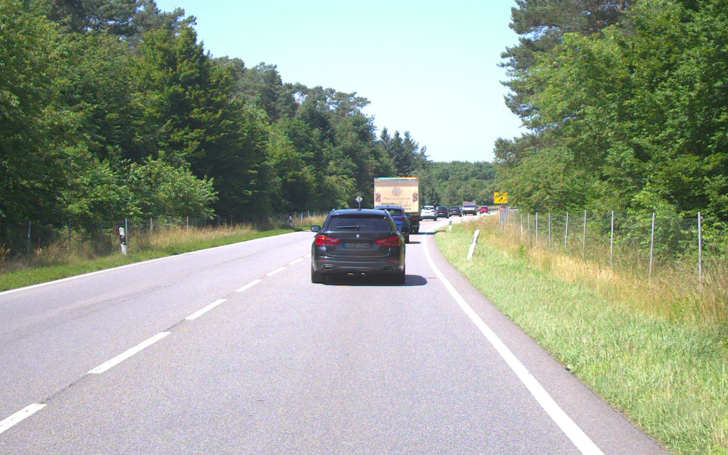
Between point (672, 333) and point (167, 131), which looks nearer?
point (672, 333)

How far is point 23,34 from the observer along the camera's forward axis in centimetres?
4147

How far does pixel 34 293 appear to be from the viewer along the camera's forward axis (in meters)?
23.5

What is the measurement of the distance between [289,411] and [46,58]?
113 feet

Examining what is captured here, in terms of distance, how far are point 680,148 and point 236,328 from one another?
914 inches

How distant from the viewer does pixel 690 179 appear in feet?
120

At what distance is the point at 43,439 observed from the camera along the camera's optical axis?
29.5 feet

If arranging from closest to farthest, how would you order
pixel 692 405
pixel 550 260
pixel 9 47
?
pixel 692 405 → pixel 550 260 → pixel 9 47

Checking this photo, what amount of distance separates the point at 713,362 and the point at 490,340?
11.3 ft

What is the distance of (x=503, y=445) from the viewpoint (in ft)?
29.5

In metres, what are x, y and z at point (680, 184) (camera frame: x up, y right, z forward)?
(1.13, 8.38, 36.73)

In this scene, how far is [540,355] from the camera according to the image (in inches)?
570

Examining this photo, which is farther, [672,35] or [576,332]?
[672,35]

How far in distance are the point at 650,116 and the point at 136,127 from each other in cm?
4364

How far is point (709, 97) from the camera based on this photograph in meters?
37.2

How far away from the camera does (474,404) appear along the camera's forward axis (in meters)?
10.9

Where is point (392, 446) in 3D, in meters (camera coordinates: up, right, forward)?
(-1.39, 0.18, 8.88)

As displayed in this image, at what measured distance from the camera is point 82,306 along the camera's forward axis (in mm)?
20569

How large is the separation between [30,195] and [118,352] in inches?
1459

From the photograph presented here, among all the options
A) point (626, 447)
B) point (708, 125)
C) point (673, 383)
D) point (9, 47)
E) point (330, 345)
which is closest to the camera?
point (626, 447)

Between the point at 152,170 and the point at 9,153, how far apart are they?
22201mm

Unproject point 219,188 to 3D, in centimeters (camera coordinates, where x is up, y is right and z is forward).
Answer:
(213, -797, 7684)
